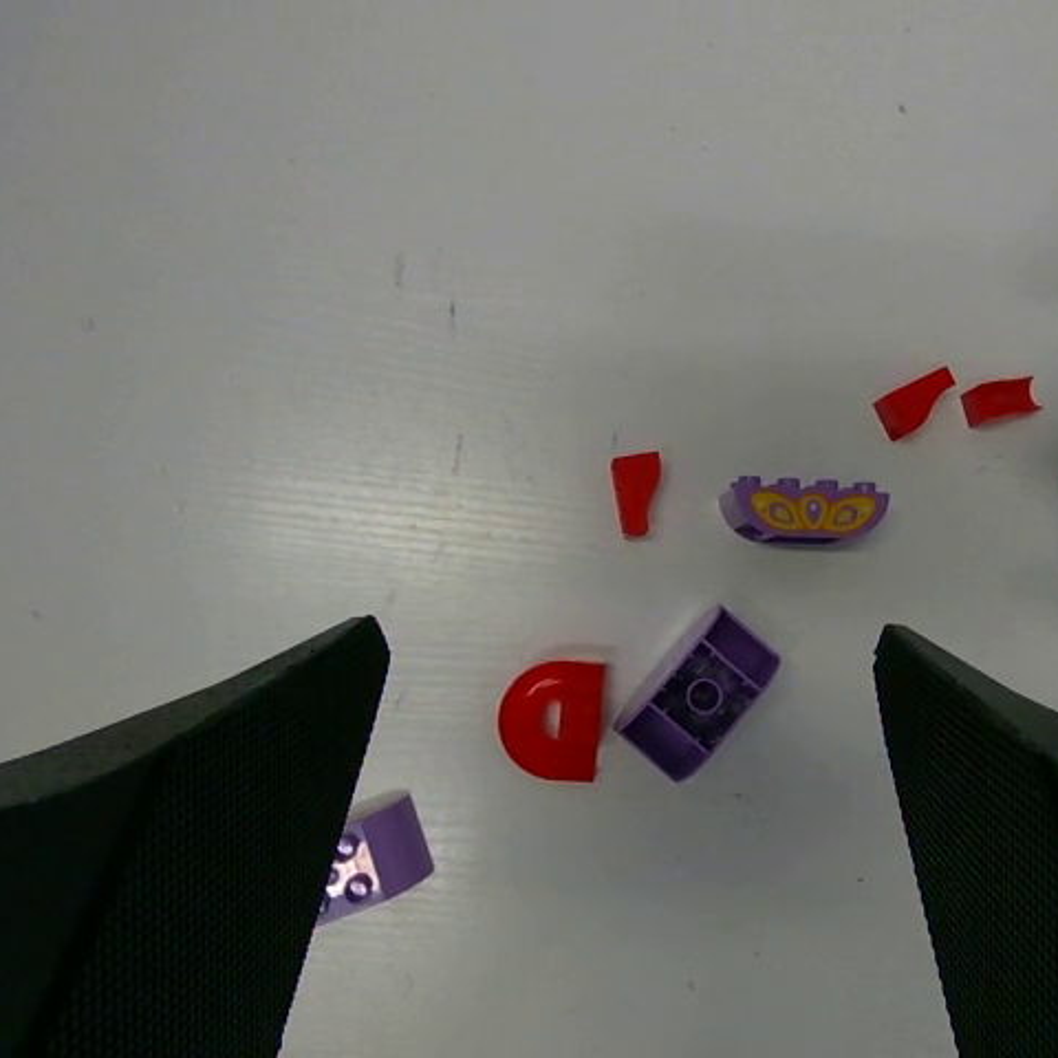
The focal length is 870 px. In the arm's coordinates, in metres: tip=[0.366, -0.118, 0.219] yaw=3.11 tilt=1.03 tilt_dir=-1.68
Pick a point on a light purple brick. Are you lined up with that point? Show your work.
Light purple brick: pixel (699, 693)
Spot straight below the gripper: (583, 647)
Gap right in the image: about 0.042 m
Gap up in the image: about -0.016 m
Image right, in the arm's axes = (cos(yaw), sin(yaw)) = (cos(3.11), sin(3.11)) = (-1.000, 0.032)
Image up, in the arm's axes = (-sin(yaw), cos(yaw)) = (-0.032, -1.000)
Move = gap right * image right + gap up * image up = 0.042 * (-1.000, 0.032) + (-0.016) * (-0.032, -1.000) = (-0.041, 0.017) m
New position = tip + move = (0.366, -0.118) + (-0.041, 0.017) = (0.325, -0.101) m
Length of the move = sqrt((-0.041)^2 + 0.017^2) = 0.044 m
Lined up (within 0.02 m)? 0.044 >= 0.02, so no
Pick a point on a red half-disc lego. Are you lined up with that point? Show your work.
Red half-disc lego: pixel (554, 719)
Spot straight below the gripper: (583, 647)
Gap right in the image: about -0.011 m
Gap up in the image: about -0.028 m
Image right, in the arm's axes = (cos(yaw), sin(yaw)) = (cos(3.11), sin(3.11)) = (-1.000, 0.032)
Image up, in the arm's axes = (-sin(yaw), cos(yaw)) = (-0.032, -1.000)
Move = gap right * image right + gap up * image up = -0.011 * (-1.000, 0.032) + (-0.028) * (-0.032, -1.000) = (0.012, 0.028) m
New position = tip + move = (0.366, -0.118) + (0.012, 0.028) = (0.378, -0.090) m
Length of the move = sqrt(0.012^2 + 0.028^2) = 0.030 m
Lined up (within 0.02 m)? 0.030 >= 0.02, so no
